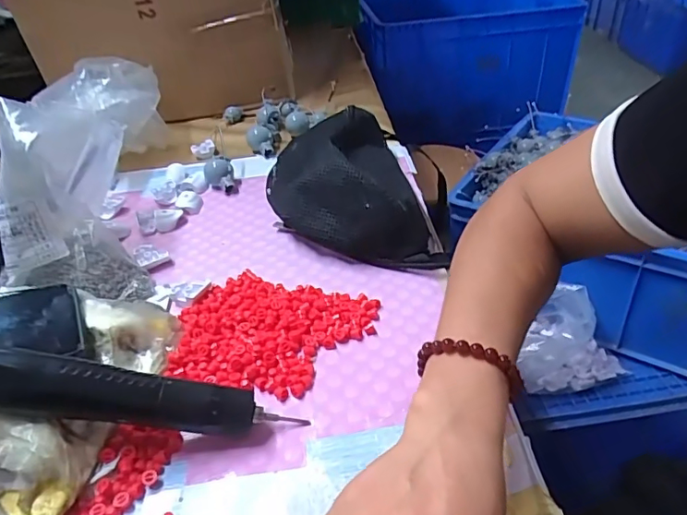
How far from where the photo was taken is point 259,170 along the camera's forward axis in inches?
29.83

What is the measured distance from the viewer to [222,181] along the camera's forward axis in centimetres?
69.0

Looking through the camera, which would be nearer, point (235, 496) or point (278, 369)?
point (235, 496)

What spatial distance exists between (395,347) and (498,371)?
15.9 centimetres

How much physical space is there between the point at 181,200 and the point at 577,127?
2.844 feet

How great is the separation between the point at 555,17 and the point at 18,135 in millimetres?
1685

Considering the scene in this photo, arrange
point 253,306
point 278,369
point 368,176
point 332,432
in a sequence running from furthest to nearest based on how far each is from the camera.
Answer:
point 368,176 > point 253,306 > point 278,369 > point 332,432

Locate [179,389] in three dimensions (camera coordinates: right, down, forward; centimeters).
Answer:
(-11.3, 9.1, 36.2)

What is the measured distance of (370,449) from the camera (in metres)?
0.361

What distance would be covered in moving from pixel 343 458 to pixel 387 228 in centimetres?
22.9

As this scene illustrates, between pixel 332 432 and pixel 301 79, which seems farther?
pixel 301 79

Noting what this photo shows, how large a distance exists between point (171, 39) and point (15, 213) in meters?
0.520

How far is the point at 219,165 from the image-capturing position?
27.32 inches

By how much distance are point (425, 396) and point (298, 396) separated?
0.155 metres

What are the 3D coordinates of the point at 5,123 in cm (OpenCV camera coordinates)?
(-30.6, -12.2, 48.4)

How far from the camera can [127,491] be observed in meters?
0.352

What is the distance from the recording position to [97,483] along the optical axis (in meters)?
0.356

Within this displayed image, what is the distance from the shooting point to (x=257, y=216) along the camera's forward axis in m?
0.629

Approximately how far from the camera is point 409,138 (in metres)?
1.462

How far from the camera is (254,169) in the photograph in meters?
0.758

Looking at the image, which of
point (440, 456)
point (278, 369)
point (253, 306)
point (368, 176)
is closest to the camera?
point (440, 456)

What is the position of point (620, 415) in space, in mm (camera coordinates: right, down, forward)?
(445, 254, 809)

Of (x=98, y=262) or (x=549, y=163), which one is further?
(x=98, y=262)
